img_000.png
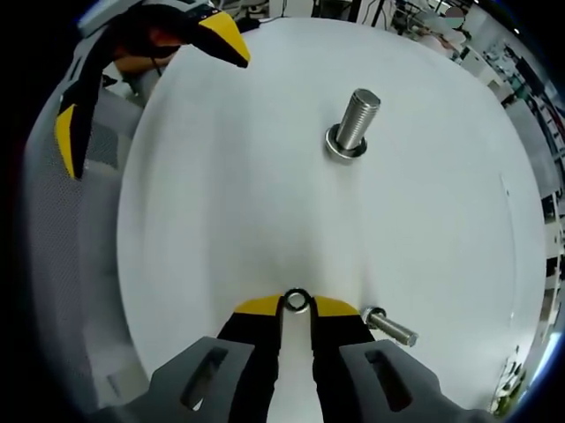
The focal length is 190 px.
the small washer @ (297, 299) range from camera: 0.13 metres
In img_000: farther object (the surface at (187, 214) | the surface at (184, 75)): the surface at (184, 75)
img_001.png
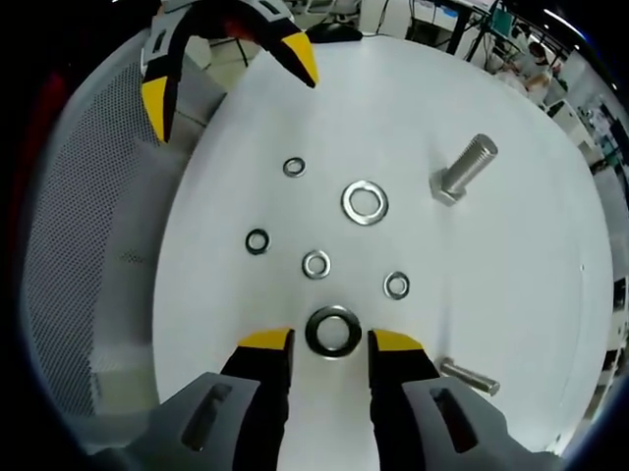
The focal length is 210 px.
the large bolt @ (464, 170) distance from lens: 0.12 metres
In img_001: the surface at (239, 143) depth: 0.17 metres
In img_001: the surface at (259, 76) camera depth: 0.21 metres
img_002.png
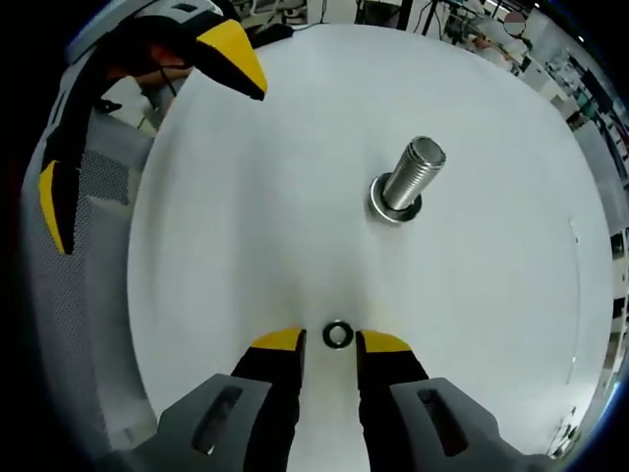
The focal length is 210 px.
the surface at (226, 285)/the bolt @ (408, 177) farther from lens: the surface at (226, 285)
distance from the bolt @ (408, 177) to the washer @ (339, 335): 0.10 metres
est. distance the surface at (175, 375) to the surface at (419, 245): 0.22 metres
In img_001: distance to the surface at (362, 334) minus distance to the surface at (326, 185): -0.03 metres
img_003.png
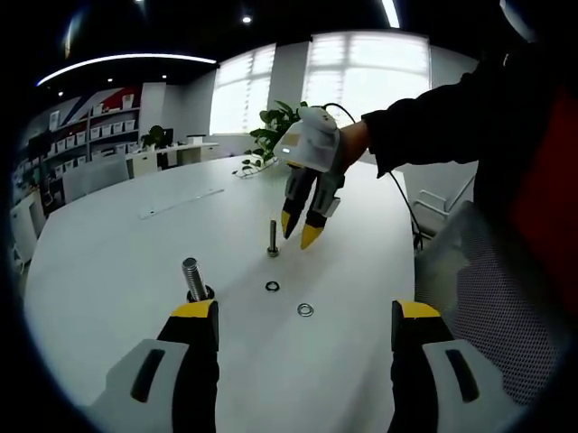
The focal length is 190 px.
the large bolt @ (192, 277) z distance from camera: 0.17 metres
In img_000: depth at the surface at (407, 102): 0.18 metres
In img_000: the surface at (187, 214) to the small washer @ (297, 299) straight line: 0.11 metres
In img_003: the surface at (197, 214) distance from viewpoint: 0.41 metres
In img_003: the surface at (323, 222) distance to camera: 0.28 metres
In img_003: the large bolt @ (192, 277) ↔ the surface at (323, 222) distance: 0.19 metres
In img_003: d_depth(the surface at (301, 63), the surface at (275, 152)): 1.96 metres
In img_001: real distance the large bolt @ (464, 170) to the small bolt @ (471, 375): 0.13 metres
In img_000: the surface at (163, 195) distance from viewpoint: 0.14 metres
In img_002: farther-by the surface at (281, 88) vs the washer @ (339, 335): 0.05 metres
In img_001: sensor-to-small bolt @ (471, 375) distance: 0.08 metres
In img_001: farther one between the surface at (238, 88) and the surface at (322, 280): the surface at (238, 88)
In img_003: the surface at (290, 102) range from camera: 2.50 metres
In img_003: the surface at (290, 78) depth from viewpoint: 2.36 metres
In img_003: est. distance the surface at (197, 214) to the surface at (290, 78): 2.92 metres
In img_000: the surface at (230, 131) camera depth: 0.16 metres
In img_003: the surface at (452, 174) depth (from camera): 1.64 metres
